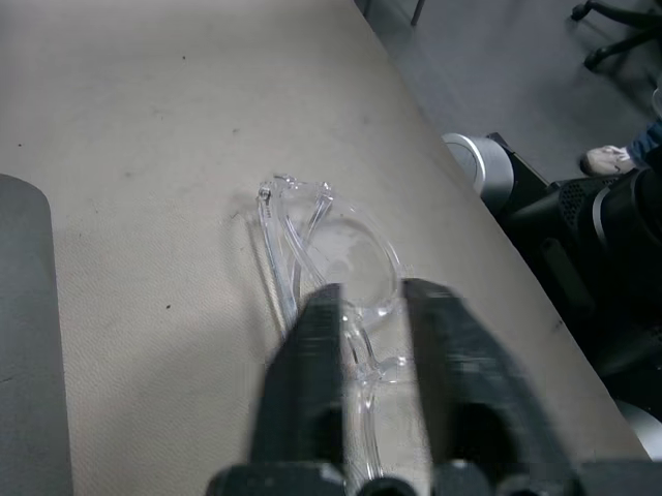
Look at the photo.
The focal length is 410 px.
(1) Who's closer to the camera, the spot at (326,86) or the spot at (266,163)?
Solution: The spot at (266,163)
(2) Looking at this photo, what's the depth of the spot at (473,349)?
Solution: Around 2.6 inches
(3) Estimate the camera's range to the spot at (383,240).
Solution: Around 5.3 inches
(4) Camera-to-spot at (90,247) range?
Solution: Around 4.6 inches
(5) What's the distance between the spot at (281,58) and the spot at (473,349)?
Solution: Around 5.5 inches
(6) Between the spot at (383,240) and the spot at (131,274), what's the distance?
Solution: Around 3.0 inches
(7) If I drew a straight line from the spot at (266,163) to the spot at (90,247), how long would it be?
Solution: Around 2.4 inches
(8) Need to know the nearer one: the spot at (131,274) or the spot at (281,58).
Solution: The spot at (131,274)
